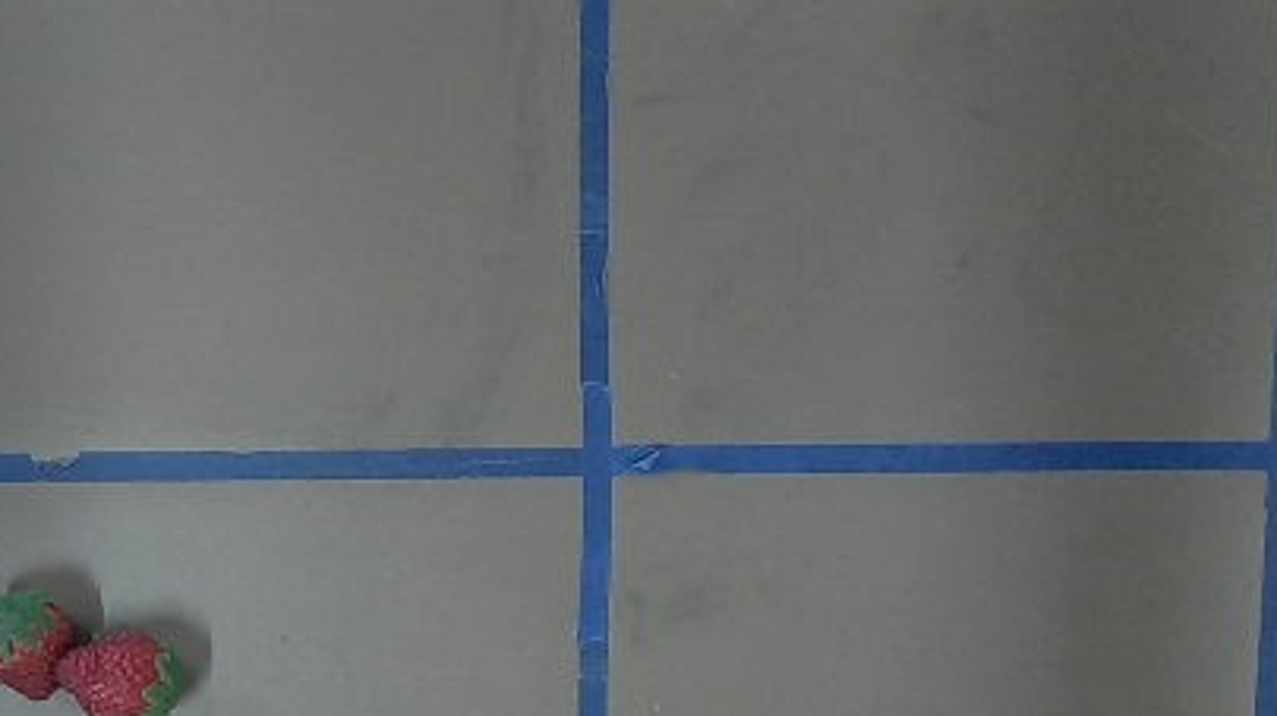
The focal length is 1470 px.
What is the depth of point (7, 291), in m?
0.480
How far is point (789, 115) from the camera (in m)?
0.481
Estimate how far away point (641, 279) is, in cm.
48.5
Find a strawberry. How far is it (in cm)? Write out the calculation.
Pixel: (26, 632)
Endpoints: (0, 679), (44, 598)
Size in the image = sqrt((44 - 0)^2 + (679 - 598)^2) = 92 px
Physical size ≈ 2.9 cm
Distance from the camera = focal length * physical size / size in the image = 1470 * 2.9 / 92 = 46.3 cm
